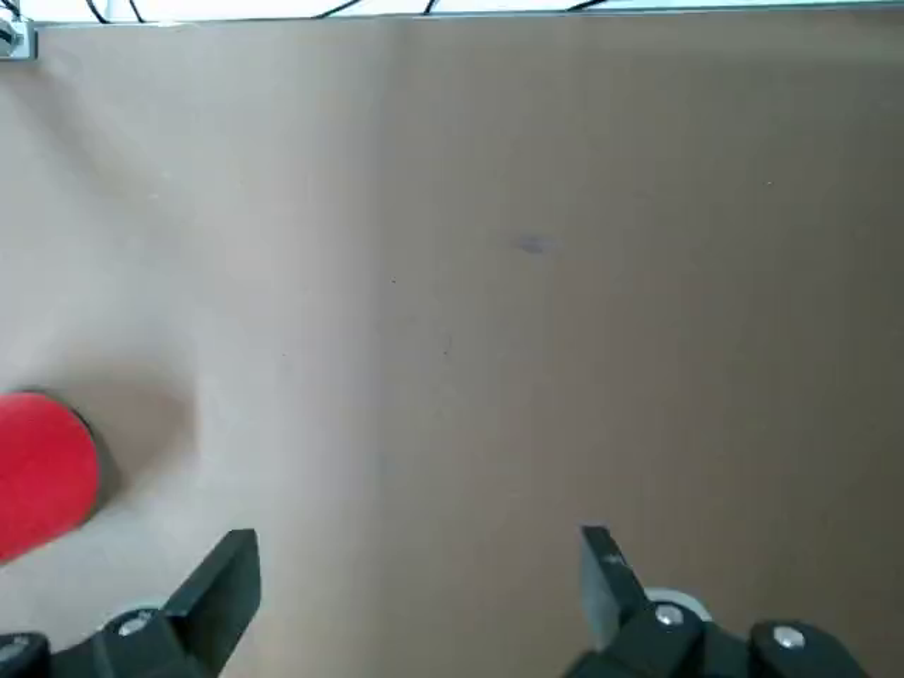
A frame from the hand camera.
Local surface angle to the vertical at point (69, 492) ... 3°
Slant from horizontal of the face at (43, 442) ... 88°
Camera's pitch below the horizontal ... 86°
